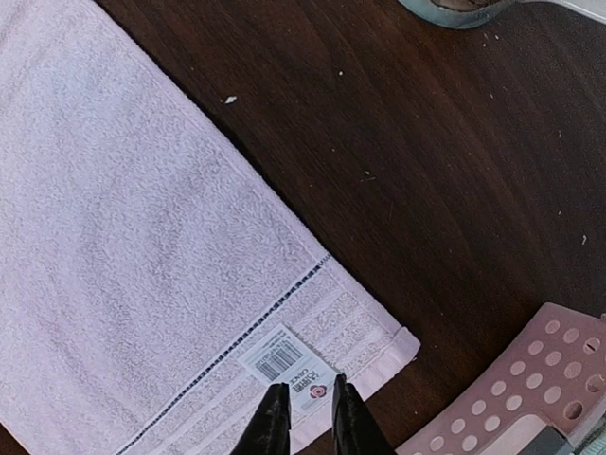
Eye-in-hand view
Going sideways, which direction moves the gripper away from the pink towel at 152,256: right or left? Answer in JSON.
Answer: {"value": "right"}
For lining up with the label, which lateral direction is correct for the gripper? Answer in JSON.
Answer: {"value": "left"}
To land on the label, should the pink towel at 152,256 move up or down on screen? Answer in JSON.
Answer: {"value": "down"}
